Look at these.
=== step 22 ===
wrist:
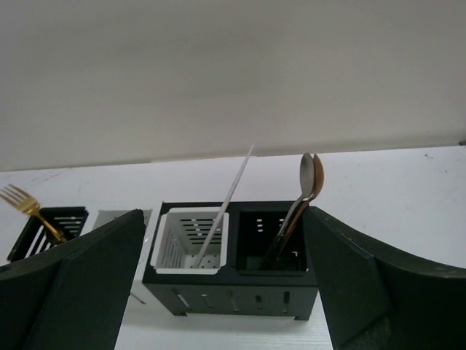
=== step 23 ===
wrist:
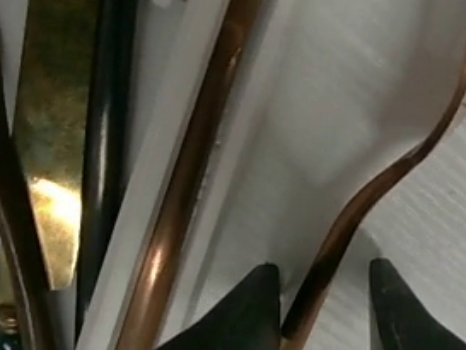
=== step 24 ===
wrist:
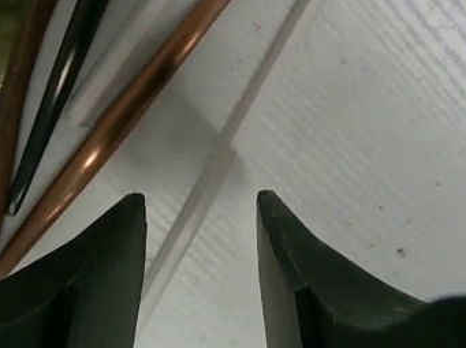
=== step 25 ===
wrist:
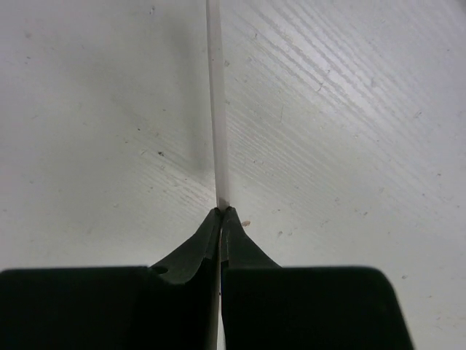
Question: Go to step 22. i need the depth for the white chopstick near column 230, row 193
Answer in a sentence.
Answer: I'd say 34.1 centimeters.

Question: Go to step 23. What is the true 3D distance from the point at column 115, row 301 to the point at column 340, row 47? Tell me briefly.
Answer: 7.6 centimeters

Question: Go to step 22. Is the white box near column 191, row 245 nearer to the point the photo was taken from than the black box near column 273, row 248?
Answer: no

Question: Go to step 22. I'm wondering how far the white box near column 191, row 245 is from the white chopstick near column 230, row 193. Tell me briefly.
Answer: About 13.2 centimeters apart.

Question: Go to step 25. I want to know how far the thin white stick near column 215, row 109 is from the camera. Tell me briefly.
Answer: Depth: 16.2 centimeters.

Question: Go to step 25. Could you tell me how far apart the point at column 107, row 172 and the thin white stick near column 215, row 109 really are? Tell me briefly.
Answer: About 7.7 centimeters, straight-line.

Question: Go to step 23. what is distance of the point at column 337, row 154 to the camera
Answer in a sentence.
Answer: The depth is 13.9 centimeters.

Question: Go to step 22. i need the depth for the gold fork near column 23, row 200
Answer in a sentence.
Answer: Its depth is about 38.1 centimeters.

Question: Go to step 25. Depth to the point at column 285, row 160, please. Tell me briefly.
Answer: 17.6 centimeters, roughly.

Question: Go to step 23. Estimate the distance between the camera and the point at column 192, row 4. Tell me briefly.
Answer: 13.2 centimeters, roughly.

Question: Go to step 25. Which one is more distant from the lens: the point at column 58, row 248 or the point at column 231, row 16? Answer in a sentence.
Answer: The point at column 58, row 248 is further away.

